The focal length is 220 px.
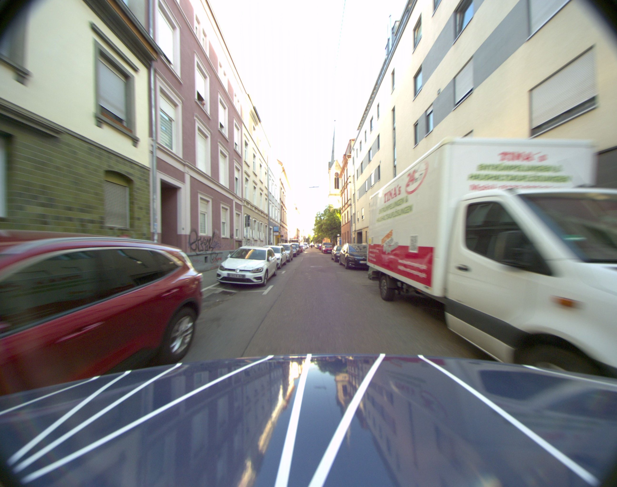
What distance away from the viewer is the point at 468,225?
9.47 ft

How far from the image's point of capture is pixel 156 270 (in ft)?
8.91

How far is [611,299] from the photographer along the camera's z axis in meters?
1.47

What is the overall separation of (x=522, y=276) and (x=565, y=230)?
79.8 inches

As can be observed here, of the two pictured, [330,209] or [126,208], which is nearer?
[126,208]

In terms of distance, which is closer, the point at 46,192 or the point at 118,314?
the point at 118,314

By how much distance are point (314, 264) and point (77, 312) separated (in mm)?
15550

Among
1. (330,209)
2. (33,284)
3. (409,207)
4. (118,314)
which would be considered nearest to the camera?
(33,284)

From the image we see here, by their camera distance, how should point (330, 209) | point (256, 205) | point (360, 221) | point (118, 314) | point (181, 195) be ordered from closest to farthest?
point (118, 314) → point (181, 195) → point (256, 205) → point (360, 221) → point (330, 209)

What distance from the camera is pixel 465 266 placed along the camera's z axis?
9.02ft

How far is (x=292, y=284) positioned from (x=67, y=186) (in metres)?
7.12

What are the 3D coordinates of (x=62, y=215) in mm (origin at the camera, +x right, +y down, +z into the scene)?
(-5626, -691, 4919)

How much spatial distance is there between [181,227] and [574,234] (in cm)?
1131

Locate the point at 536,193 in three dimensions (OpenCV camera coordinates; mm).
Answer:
(3188, -732, 3043)

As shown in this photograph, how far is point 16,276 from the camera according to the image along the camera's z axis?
1435mm

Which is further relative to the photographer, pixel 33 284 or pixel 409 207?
pixel 409 207

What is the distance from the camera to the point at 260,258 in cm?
995

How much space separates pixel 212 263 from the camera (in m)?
12.1

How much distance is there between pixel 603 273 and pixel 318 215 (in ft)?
184

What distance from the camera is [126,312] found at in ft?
6.97

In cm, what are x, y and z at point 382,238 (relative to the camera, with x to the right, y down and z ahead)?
(199, -21, 589)

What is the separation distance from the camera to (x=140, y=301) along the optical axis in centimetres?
233

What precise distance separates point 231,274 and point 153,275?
16.4ft
